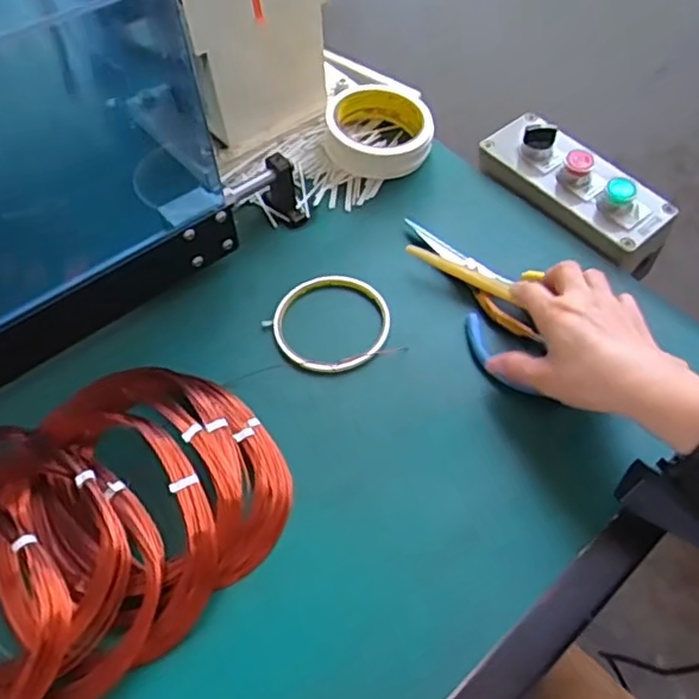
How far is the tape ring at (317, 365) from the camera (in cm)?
51.2
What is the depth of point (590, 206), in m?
0.586
